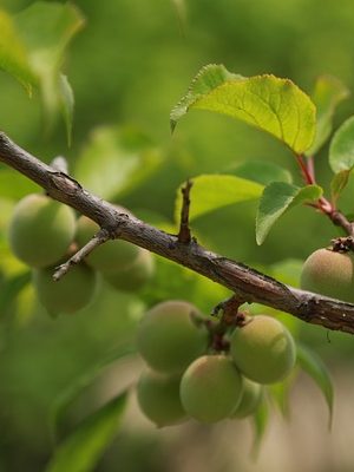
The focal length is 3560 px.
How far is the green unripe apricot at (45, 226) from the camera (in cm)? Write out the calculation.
Opposite edges: (39, 193), (39, 268)
Physical span ≈ 2.8 cm
Span in the image = 268 - 193 = 75 px
Depth = focal length × physical span / span in the image = 3560 × 2.8 / 75 = 132.9 cm
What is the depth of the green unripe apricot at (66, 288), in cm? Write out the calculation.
Opposite edges: (33, 282), (96, 282)
Physical span ≈ 2.4 cm
Span in the image = 96 - 33 = 63 px
Depth = focal length × physical span / span in the image = 3560 × 2.4 / 63 = 135.6 cm
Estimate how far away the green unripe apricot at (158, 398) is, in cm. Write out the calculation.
Opposite edges: (160, 373), (160, 428)
Physical span ≈ 2.1 cm
Span in the image = 428 - 373 = 55 px
Depth = focal length × physical span / span in the image = 3560 × 2.1 / 55 = 135.9 cm
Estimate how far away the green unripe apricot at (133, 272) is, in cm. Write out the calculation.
Opposite edges: (111, 287), (154, 258)
Physical span ≈ 2.0 cm
Span in the image = √((154 - 111)² + (287 - 258)²) = 52 px
Depth = focal length × physical span / span in the image = 3560 × 2.0 / 52 = 136.9 cm
